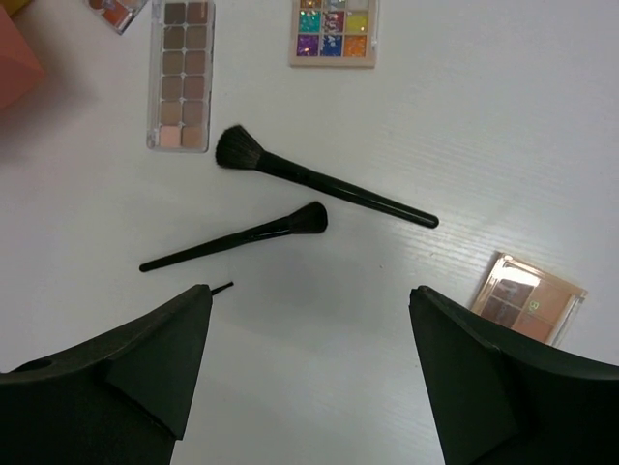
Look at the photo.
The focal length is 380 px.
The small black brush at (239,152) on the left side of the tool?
Yep.
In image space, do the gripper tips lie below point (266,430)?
Nope.
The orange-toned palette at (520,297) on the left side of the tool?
Nope.
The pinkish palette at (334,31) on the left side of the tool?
Nope.
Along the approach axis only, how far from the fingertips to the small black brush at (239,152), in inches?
The small black brush at (239,152): 7.0 inches.
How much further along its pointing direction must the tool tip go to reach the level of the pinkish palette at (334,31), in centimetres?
I'd say 24.5 centimetres.
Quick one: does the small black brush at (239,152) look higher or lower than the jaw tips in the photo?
The small black brush at (239,152) is higher in the photo.
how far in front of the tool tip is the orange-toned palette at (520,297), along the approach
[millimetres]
About 73 millimetres, forward only.
